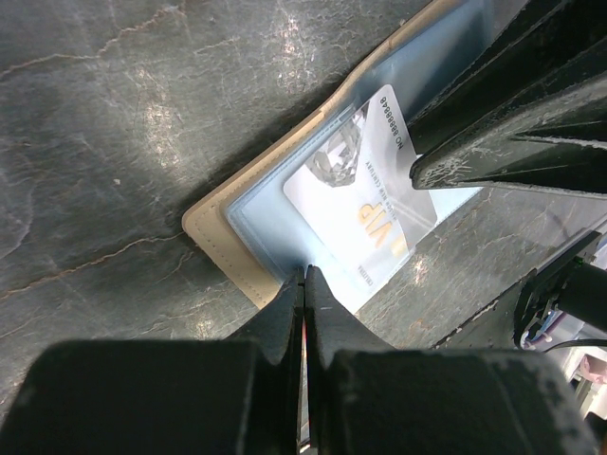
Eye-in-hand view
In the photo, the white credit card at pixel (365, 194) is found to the right of the gripper.
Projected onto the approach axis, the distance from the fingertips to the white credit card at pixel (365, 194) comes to 2.7 centimetres.
